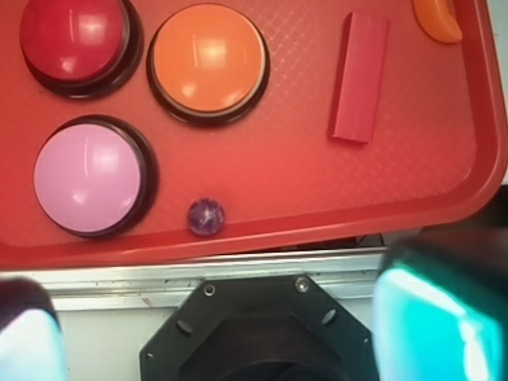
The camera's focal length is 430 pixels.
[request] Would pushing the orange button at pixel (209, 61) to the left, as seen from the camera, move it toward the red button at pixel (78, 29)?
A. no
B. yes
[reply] B
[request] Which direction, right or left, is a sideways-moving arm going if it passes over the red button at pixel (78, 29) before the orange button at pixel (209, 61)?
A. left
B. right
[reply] B
